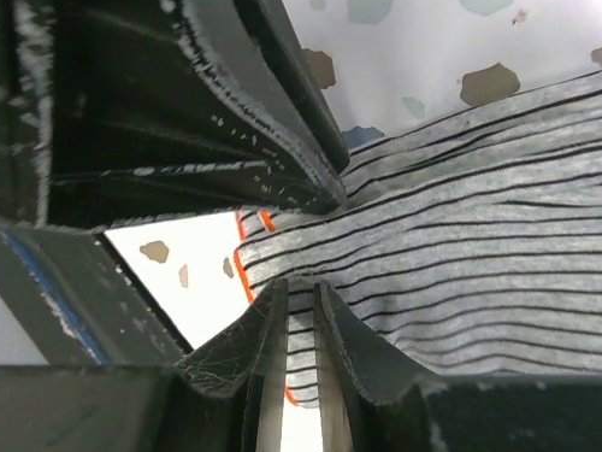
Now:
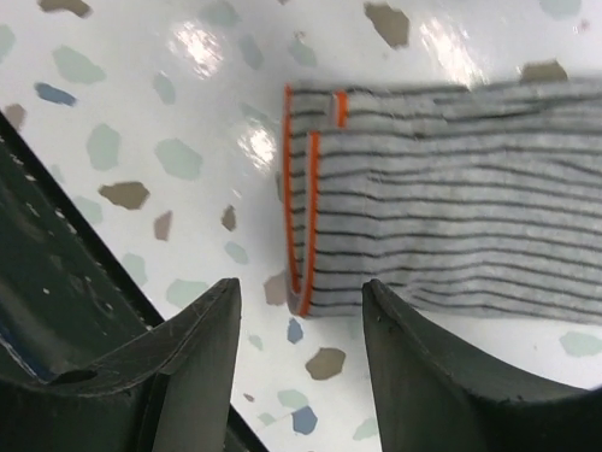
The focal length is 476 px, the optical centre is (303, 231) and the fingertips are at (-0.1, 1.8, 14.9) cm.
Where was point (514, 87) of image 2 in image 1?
[443, 121]
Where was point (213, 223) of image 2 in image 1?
[216, 272]
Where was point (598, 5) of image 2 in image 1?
out of view
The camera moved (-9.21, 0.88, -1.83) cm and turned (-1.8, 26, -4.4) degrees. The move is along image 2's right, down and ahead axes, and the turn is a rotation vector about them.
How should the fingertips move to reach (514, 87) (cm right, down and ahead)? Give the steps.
In image 1: (443, 121)
Lens distortion: small
With the camera's turn undone = (443, 121) rotated by (1.8, -26, 4.4) degrees = (231, 111)
Shift in x = 231 − 514 = -283 px
Pixels from centre = 231 − 303 = -72 px
Depth = (focal length × move right − pixels from centre × move ahead) ÷ shift = (476 × (-9.21) − (-72) × (-1.83)) ÷ (-283) = (-4383.96 − 131.76) ÷ (-283) = -4515.72 ÷ (-283) = 16.0 cm
Right of the camera = (x − centre x) × depth ÷ focal length = (514 − 303) × 16.0 ÷ 476 = 7.1 cm
Down from the camera = (y − centre y) × depth ÷ focal length = (87 − 231) × 16.0 ÷ 476 = -4.8 cm
From the fingertips = (right, down, depth) − fingertips = (7.1, -4.8, 16.0) − (-0.1, 1.8, 14.9) = (7.2, -6.6, 1.1) cm
Between the fingers? no
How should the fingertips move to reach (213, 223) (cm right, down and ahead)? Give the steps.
In image 1: (216, 272)
Lens distortion: small
With the camera's turn undone = (216, 272) rotated by (1.8, -26, 4.4) degrees = (-50, 246)
Shift in x = -50 − 213 = -263 px
Pixels from centre = -50 − 303 = -353 px
Depth = (focal length × move right − pixels from centre × move ahead) ÷ shift = (476 × (-9.21) − (-353) × (-1.83)) ÷ (-263) = (-4383.96 − 645.99) ÷ (-263) = -5029.95 ÷ (-263) = 19.1 cm
Right of the camera = (x − centre x) × depth ÷ focal length = (213 − 303) × 19.1 ÷ 476 = -3.6 cm
Down from the camera = (y − centre y) × depth ÷ focal length = (223 − 231) × 19.1 ÷ 476 = -0.3 cm
From the fingertips = (right, down, depth) − fingertips = (-3.6, -0.3, 19.1) − (-0.1, 1.8, 14.9) = (-3.5, -2.1, 4.2) cm
Between the fingers? no
